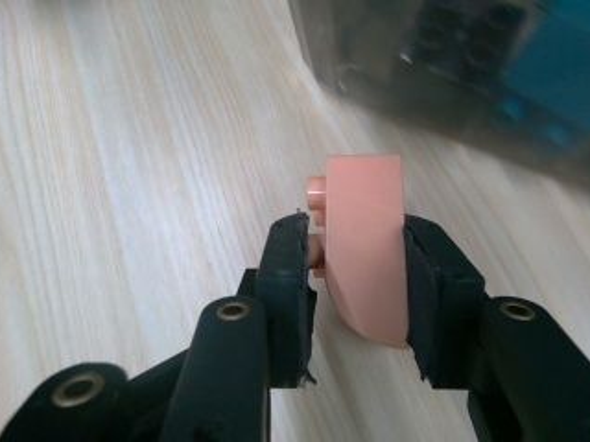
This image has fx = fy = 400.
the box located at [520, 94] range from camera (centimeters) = 11.8
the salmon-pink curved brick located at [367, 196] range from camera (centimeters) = 9.5
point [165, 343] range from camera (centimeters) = 13.0
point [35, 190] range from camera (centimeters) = 15.1
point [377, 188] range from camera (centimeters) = 9.4
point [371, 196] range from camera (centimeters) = 9.4
